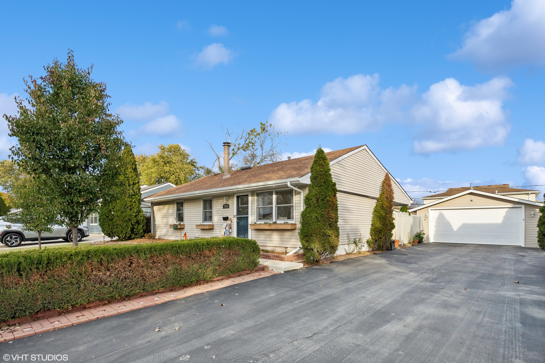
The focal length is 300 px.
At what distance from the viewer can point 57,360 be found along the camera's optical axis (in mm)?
3312

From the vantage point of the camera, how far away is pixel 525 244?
1606 centimetres

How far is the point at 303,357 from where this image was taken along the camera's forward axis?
3283 mm

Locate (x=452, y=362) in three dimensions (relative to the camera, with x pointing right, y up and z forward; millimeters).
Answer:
(1894, -1901, 3154)

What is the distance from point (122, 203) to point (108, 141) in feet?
35.5

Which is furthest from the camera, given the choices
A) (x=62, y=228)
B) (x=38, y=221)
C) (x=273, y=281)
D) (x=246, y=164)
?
(x=246, y=164)

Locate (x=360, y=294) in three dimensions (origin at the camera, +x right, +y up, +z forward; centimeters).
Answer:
(173, -223, 589)

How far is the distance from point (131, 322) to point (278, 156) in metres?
25.5

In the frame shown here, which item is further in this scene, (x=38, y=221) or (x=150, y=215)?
(x=150, y=215)

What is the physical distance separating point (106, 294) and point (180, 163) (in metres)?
32.5

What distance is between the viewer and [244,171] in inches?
631

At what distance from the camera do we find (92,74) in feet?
25.7

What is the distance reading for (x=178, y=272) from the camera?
21.0ft

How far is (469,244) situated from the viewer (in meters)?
17.4

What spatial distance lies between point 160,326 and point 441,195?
32.5 meters

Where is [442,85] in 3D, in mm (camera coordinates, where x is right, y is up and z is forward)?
(8624, 4863, 15242)

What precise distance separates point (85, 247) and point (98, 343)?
7.08 ft

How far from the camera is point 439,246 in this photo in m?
16.6

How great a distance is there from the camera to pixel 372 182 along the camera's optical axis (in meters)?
14.8

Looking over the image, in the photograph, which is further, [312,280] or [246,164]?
[246,164]

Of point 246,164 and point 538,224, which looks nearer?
point 538,224

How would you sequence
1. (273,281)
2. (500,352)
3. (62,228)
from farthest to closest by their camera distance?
1. (62,228)
2. (273,281)
3. (500,352)

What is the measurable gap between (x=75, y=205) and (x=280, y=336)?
20.7 feet
